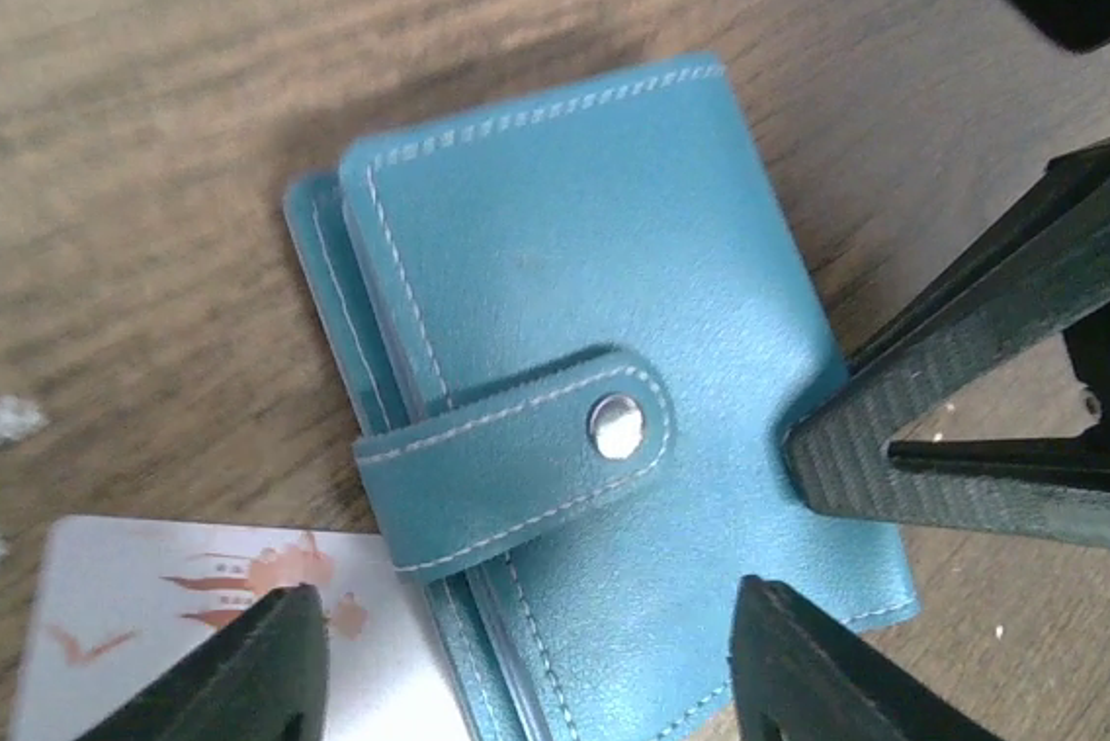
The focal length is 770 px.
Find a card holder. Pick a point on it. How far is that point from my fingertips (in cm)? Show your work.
Where the fingertips would meet: at (530, 629), depth: about 9.5 cm
Card holder: at (581, 335), depth: about 11.7 cm
Ahead = object depth - fingertip depth = 11.7 - 9.5 = 2.2 cm
Right of the fingertips: about 0.8 cm
Down from the fingertips: about -3.7 cm
Total distance = sqrt(ahead^2 + right^2 + down^2) = sqrt(2.2^2 + 0.8^2 + (-3.7)^2) = 4.4 cm
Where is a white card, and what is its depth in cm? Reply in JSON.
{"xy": [133, 593], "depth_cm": 10.4}
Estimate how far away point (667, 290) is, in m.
0.123
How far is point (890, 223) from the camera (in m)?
0.179
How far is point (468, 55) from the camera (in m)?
0.136
